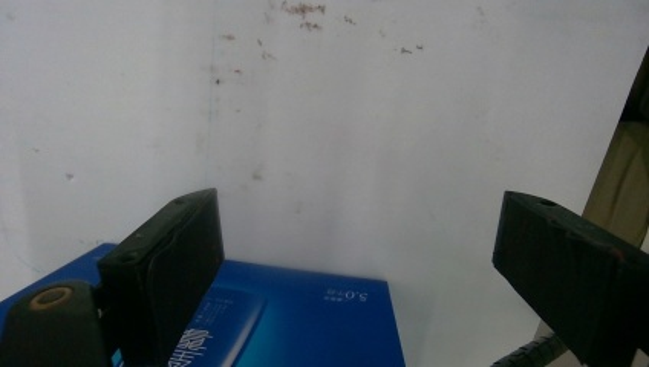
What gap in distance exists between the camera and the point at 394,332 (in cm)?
21.8

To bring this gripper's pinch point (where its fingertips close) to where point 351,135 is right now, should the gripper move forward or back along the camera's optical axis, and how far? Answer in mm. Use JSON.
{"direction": "forward", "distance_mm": 135}

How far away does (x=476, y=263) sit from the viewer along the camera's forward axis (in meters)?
0.272

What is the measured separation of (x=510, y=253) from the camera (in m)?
0.088

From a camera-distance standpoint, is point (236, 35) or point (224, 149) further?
point (224, 149)

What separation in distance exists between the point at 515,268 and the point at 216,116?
0.728 ft

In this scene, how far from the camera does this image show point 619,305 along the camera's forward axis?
6.0 cm

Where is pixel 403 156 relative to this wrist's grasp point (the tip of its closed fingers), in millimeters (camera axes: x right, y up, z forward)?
(50, 28, 137)

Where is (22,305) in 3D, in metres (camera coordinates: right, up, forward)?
(-0.052, -0.021, 0.057)

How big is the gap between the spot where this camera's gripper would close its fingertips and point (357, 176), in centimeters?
14.4

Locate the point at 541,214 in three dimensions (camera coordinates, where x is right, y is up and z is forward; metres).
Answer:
(0.050, -0.007, 0.077)

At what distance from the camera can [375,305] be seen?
24.4 centimetres

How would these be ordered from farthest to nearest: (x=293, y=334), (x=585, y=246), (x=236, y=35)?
(x=236, y=35), (x=293, y=334), (x=585, y=246)

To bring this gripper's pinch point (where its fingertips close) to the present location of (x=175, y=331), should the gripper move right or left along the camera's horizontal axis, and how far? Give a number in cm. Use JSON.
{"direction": "left", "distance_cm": 4.2}

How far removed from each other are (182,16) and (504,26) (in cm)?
22.3

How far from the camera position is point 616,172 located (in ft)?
1.169

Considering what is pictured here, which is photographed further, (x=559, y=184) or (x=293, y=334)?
(x=559, y=184)

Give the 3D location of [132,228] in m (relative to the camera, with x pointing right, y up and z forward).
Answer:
(-0.162, -0.038, 0.278)

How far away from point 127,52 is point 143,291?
241 millimetres

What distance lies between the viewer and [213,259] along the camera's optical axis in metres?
0.090

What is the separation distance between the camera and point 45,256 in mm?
290

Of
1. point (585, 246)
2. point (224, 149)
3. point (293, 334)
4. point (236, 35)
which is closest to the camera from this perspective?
point (585, 246)

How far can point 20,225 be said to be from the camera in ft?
0.930

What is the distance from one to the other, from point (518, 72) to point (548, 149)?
62 mm

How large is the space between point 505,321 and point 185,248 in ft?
0.988

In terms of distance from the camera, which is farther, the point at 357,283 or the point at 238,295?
the point at 357,283

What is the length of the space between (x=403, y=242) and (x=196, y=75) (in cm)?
20.4
